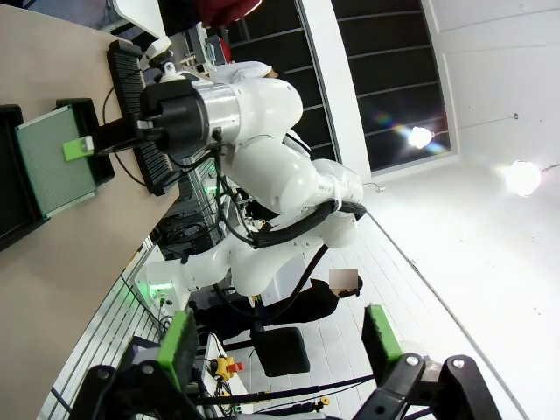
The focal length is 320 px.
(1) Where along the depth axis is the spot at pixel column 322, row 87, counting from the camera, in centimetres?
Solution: 476.5 cm
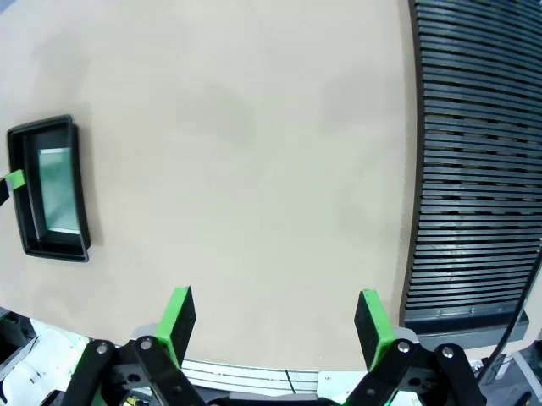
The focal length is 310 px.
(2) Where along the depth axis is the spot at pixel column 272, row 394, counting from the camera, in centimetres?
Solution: 57.5 cm
